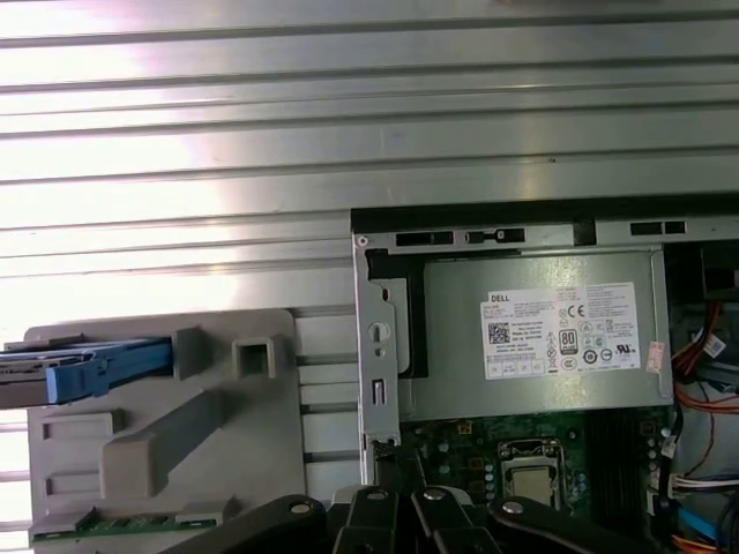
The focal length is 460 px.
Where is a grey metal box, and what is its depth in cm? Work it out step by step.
Position in the image: (455, 389)
Edges: (526, 257), (537, 410)
Apparent span = √((537 - 526)² + (410 - 257)²) = 153 px
Physical span ≈ 7.4 cm
Depth = focal length · physical span / apparent span = 460 · 7.4 / 153 = 22.2 cm
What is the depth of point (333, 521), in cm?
10.5
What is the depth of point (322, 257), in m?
0.379
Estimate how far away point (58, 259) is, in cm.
37.5
